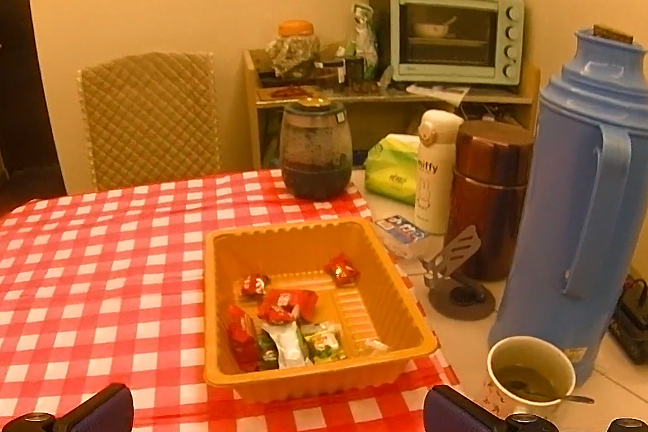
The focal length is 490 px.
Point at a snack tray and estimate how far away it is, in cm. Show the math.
Pixel: (409, 314)
Edges: (204, 319), (415, 300)
Size in the image = √((415 − 204)² + (319 − 300)²) = 212 px
Physical size ≈ 21.7 cm
Depth = focal length × physical size / size in the image = 490 × 21.7 / 212 = 50.2 cm
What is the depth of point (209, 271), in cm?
55.1
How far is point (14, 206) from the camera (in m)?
2.763
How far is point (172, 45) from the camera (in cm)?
149.3
